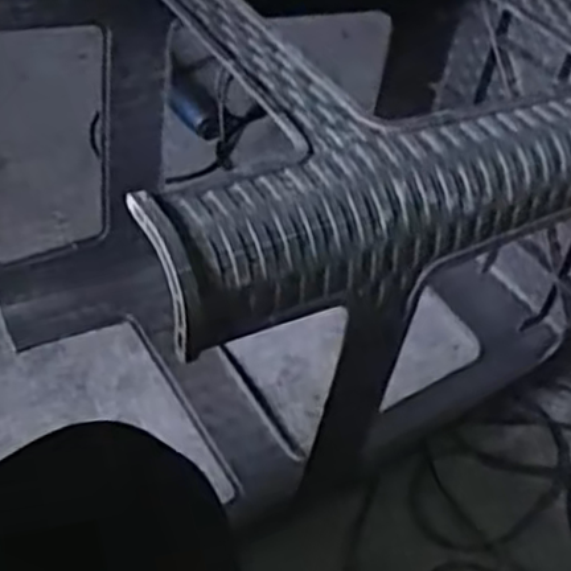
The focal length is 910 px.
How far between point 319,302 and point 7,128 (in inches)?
26.01

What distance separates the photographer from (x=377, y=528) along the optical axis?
2.356ft

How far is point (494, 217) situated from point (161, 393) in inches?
14.23

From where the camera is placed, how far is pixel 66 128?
1.02m

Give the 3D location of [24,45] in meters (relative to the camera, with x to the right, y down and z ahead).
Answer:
(-0.336, -0.307, 1.140)

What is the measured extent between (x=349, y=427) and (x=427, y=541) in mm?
182

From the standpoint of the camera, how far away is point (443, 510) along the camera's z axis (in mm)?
732

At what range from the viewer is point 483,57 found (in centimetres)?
88.4

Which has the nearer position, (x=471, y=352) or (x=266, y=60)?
(x=266, y=60)

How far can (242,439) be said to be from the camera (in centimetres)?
77.3

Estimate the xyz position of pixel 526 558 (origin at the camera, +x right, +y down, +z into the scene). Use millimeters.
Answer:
(184, 212, 725)

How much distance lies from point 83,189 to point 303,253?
1.820ft

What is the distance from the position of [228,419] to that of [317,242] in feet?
1.09

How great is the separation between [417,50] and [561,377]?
1.107ft

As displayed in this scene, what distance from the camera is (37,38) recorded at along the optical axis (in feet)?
3.73

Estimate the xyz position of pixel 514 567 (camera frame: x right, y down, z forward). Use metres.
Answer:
(0.174, 0.218, 0.720)

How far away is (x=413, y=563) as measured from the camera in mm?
709

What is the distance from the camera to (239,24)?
61.2 centimetres

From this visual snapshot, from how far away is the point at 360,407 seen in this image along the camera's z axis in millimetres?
584
